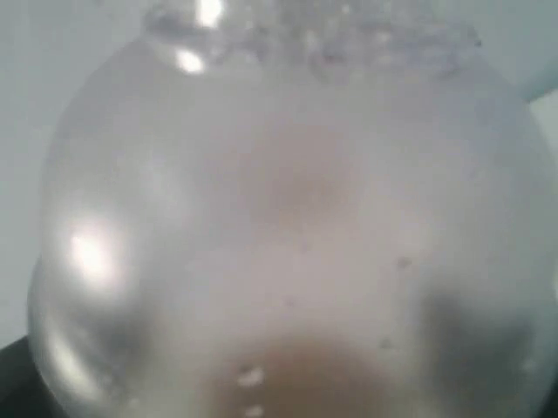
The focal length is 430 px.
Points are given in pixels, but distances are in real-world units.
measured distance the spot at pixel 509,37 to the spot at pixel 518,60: 3.2 centimetres
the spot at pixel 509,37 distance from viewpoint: 46.7 centimetres
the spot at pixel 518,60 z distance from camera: 48.4 centimetres
